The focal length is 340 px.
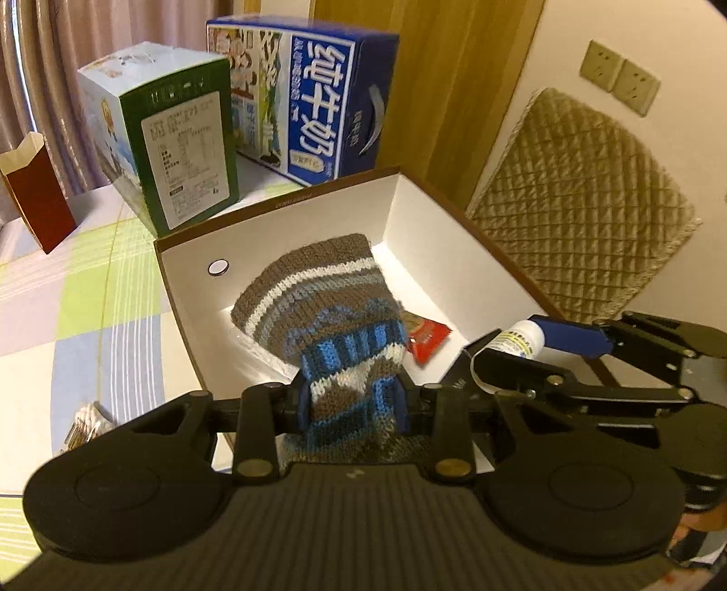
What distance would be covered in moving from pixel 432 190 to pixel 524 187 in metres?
0.45

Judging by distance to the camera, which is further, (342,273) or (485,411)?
(342,273)

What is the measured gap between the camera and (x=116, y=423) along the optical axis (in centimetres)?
23.9

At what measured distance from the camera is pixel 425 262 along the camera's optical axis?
35.7 cm

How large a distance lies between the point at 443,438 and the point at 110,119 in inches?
15.87

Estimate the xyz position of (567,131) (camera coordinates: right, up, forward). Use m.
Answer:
(0.412, 0.306, 0.512)

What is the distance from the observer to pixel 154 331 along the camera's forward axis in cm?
30.4

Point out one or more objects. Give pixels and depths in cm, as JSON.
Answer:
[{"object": "open white box", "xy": [459, 254], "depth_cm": 30.9}, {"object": "red packet", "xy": [427, 339], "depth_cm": 30.5}, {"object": "striped knit sock", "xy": [322, 309], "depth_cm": 14.2}]

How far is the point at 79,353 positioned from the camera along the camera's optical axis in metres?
0.27

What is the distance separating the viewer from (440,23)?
0.44 m

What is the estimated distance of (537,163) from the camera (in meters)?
0.60

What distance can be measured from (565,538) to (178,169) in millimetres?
404

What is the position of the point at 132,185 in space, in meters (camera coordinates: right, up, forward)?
(-0.257, 0.120, 0.317)

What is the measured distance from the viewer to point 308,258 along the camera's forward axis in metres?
0.16

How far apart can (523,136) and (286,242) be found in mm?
580

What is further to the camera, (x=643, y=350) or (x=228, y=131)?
(x=228, y=131)

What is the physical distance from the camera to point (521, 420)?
72mm

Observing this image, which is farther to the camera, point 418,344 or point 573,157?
point 573,157
